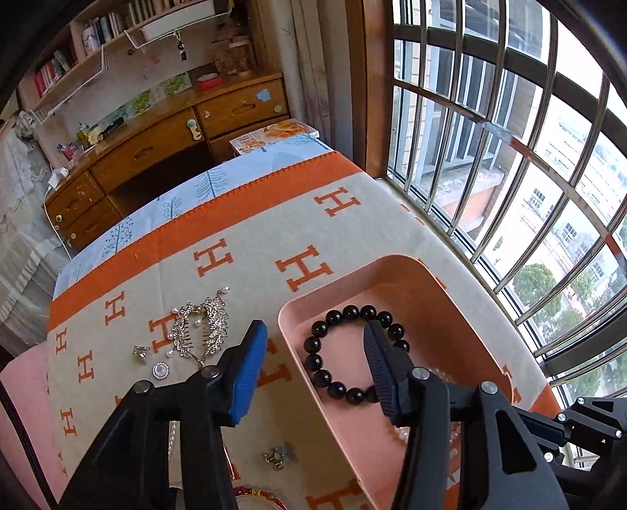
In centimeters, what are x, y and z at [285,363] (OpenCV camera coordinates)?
(-2.4, 8.6, 20.1)

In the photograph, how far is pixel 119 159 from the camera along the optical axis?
2.080 ft

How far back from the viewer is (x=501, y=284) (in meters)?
0.509

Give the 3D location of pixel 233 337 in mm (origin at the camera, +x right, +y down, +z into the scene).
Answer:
(-76, 69, 219)

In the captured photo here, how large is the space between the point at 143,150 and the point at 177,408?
97.1 centimetres

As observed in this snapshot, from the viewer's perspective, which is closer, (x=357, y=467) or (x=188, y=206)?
(x=357, y=467)

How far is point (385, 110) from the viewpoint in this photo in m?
0.651

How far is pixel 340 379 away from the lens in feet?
0.603

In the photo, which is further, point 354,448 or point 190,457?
point 354,448

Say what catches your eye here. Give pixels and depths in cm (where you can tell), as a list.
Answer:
- flower stud (279,455): 15.2 cm
- pink tray (451,298)
- pearl brooch (161,370): 20.1 cm
- crystal hair comb (204,328): 22.5 cm
- black bead bracelet (319,377)

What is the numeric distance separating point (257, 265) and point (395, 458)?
0.773 ft

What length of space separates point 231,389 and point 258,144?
705mm

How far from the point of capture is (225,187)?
14.24 inches

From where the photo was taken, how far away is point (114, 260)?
305 millimetres

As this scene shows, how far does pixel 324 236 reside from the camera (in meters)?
0.277

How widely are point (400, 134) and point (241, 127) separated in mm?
587

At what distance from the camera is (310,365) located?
0.614 feet

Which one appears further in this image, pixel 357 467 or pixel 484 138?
pixel 484 138
